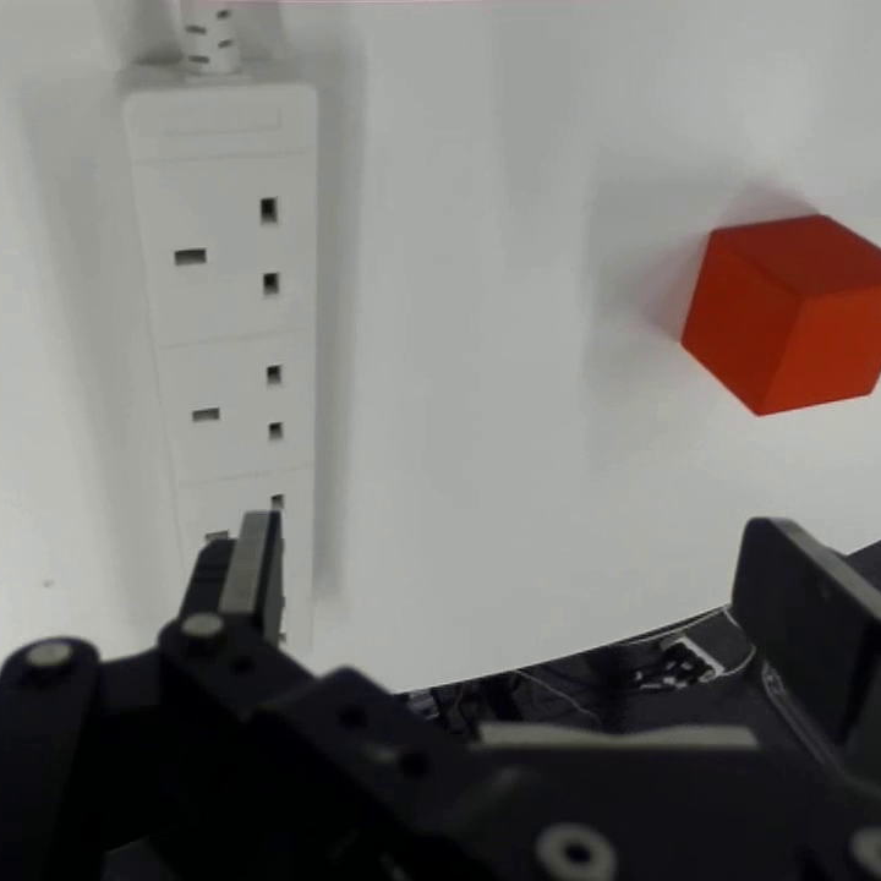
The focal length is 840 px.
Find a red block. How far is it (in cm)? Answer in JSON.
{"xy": [797, 312], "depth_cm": 27.2}
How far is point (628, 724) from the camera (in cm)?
207.7
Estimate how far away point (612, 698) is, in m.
1.984
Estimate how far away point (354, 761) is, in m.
0.083
